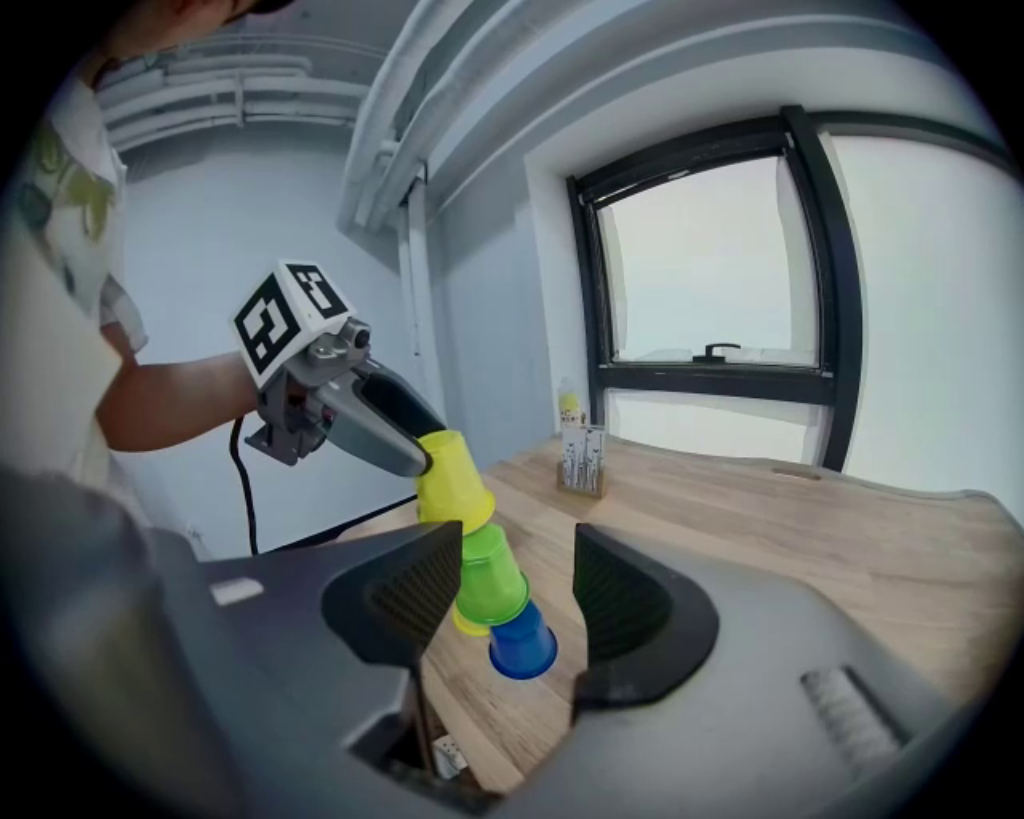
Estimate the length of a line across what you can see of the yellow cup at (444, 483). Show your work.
Real size ~ 5.5 cm
Endpoints: (416, 483), (482, 483)
Size in pixels = 482 - 416 = 66 px
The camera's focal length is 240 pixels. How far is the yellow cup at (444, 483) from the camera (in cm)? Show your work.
Distance from the camera = focal length * real size / size in pixels = 240 * 5.5 / 66 = 20.0 cm
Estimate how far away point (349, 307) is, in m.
0.18
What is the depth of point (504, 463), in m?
0.66
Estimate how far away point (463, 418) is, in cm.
147.8
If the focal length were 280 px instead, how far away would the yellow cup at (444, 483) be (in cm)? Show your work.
Distance from the camera = focal length * real size / size in pixels = 280 * 5.5 / 66 = 23.3 cm
